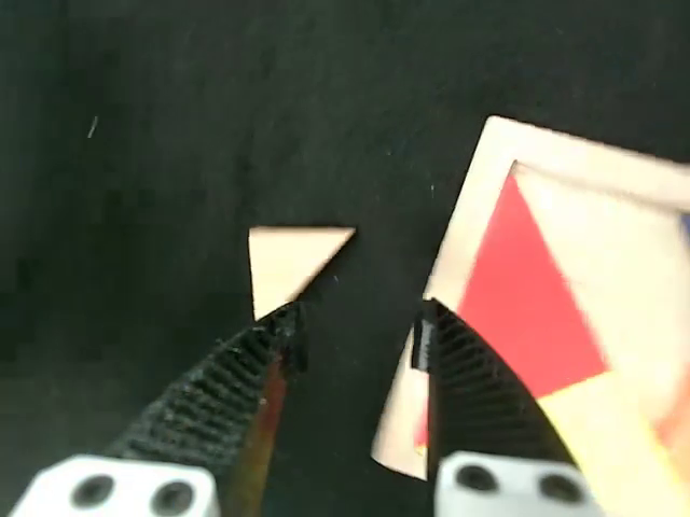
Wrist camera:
Query: the depth at the wooden tray near (561,150)?
Result: 14.7cm
Query: From the camera, how far is the tan triangle near (289,259)?
Result: 17.2cm
Query: How far from the camera would you say pixel (55,168) is?
Result: 17.9cm
Query: How far off is pixel (155,457) from whoever took this picture?
Result: 8.0cm
Query: I'd like the distance from the camera to pixel (190,248).
Result: 17.7cm
Query: For this image, determine the depth of pixel (206,434).
Result: 8.5cm
